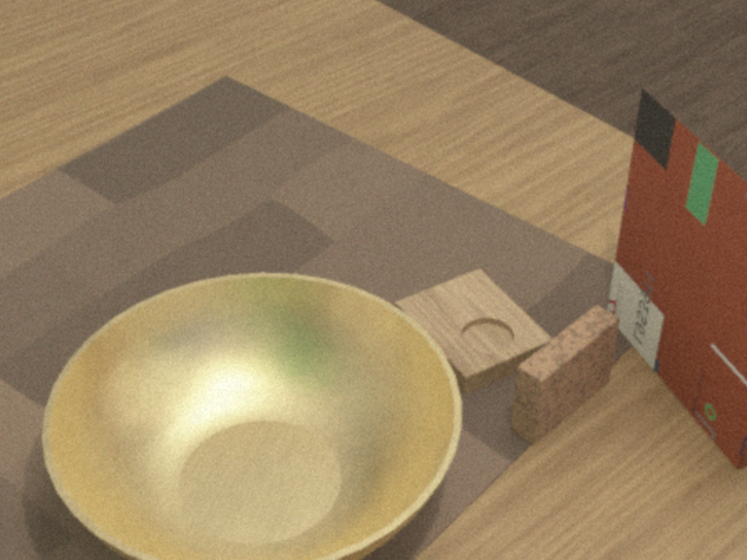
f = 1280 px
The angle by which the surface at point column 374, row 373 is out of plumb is 41°.
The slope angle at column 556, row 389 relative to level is 90°.
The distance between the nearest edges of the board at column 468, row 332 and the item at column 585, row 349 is 0.02 meters.
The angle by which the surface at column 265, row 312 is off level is 60°.
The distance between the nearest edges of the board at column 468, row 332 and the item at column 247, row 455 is 0.04 meters.
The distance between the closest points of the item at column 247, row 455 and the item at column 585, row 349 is 0.03 meters.
